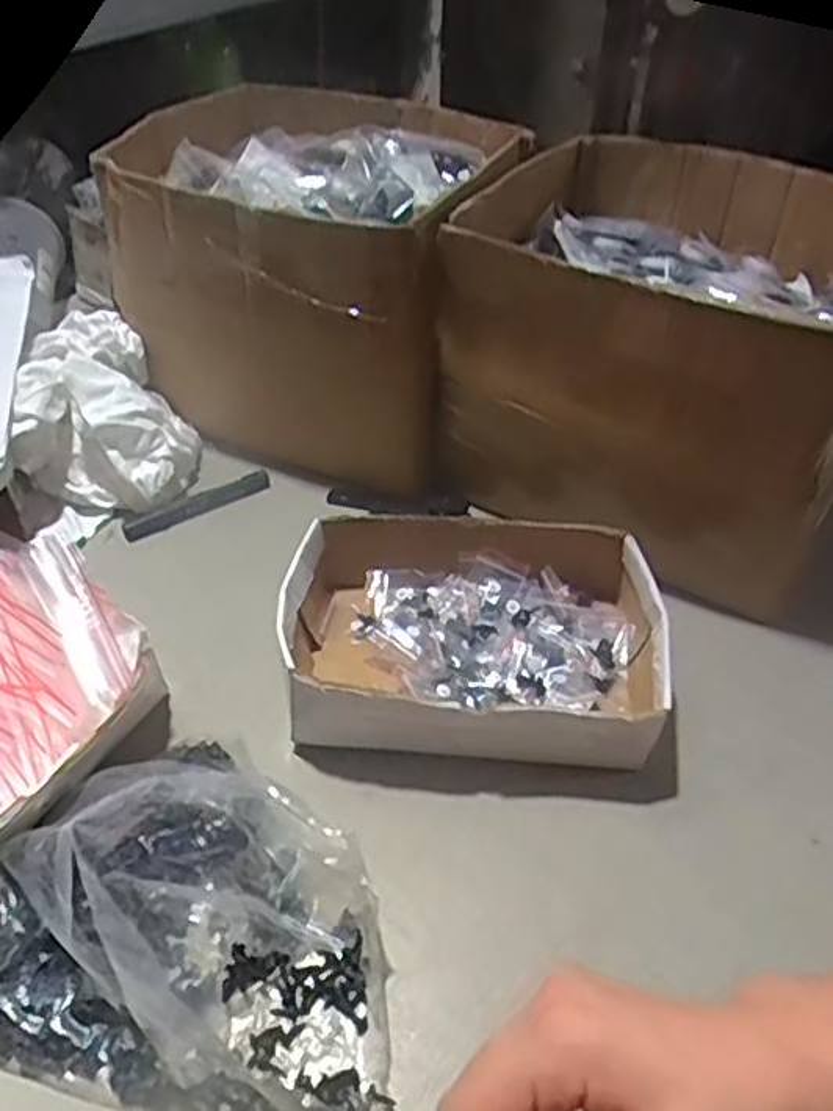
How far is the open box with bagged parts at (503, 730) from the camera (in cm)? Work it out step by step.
Opposite edges: (275, 624), (669, 652)
Physical size ≈ 28.2 cm
Apparent size = √((669 − 275)² + (652 − 624)²) = 395 px
Focal length ≈ 880 px
Depth = focal length × physical size / apparent size = 880 × 28.2 / 395 = 62.8 cm
